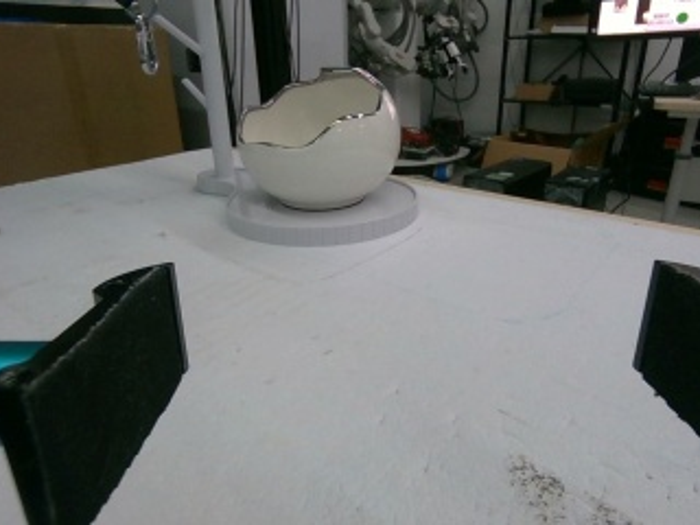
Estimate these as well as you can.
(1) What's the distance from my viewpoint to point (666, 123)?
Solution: About 225.2 cm
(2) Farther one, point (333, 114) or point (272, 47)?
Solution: Point (272, 47)
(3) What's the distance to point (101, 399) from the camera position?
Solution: About 6.7 cm
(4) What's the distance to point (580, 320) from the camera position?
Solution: About 24.8 cm
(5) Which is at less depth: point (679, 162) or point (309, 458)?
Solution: Point (309, 458)
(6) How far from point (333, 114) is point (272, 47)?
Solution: About 111.6 cm
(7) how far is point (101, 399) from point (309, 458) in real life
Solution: About 11.8 cm
